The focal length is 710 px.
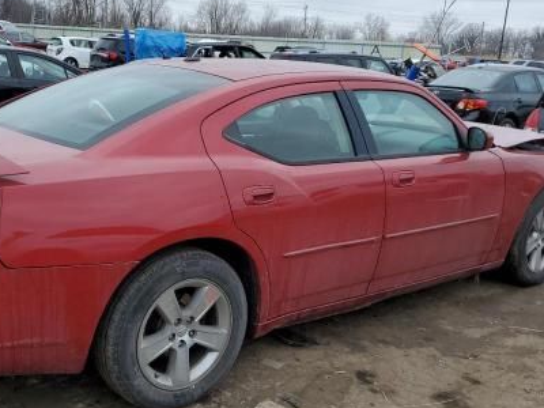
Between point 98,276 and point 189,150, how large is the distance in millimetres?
715

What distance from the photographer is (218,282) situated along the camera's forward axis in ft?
10.3

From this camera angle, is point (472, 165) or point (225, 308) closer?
point (225, 308)

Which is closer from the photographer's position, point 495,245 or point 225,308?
point 225,308

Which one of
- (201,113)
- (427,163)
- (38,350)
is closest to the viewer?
(38,350)

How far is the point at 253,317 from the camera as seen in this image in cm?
342

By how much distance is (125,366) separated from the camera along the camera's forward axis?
9.49 feet

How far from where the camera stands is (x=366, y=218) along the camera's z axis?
3.70 m

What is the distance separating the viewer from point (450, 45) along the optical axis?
259 ft

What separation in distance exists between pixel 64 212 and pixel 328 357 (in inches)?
71.1

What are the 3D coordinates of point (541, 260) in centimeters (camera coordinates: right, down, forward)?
(194, 41, 529)

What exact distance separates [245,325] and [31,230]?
119 cm

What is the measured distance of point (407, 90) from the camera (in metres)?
4.24

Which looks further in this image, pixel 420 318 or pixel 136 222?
pixel 420 318

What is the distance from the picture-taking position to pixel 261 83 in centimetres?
349

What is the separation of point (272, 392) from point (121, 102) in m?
1.56

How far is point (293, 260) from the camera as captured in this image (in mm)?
3417

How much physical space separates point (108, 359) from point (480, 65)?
10948 mm

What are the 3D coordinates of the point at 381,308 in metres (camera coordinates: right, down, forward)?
(0.70, 0.67, 4.59)

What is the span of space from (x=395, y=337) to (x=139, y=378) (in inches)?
68.7

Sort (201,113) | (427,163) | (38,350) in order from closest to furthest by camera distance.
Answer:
(38,350)
(201,113)
(427,163)

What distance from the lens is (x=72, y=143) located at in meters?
3.03

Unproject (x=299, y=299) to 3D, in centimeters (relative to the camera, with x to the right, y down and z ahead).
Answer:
(14, 48, 355)
